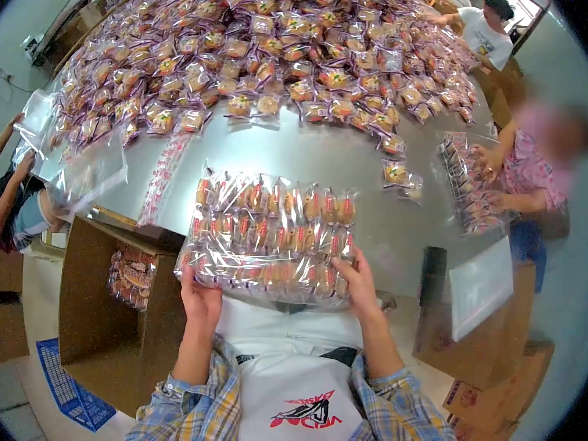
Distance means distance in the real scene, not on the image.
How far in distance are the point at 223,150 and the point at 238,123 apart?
8.7 cm

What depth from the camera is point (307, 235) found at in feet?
1.43

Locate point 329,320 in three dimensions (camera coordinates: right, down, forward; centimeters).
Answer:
(9.0, 24.4, 51.0)

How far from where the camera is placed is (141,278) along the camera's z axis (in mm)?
636

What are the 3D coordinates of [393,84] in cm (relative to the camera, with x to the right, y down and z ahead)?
(33.0, -43.9, 59.0)

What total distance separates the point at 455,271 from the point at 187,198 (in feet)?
2.41

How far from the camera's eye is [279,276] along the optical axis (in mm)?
408

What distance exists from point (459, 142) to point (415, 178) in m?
0.25

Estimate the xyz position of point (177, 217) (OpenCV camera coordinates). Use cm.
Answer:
(-26.8, -0.6, 47.5)

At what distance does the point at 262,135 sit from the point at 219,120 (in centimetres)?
12.5

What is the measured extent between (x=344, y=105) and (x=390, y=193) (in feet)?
0.86

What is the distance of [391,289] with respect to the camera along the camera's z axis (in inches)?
20.13

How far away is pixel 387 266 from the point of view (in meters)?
0.52

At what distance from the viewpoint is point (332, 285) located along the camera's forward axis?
0.41 meters

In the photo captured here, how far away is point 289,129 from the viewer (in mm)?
554

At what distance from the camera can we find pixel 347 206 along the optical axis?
0.46 m

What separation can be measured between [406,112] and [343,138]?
32.3 centimetres

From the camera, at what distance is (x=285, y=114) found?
55.9cm
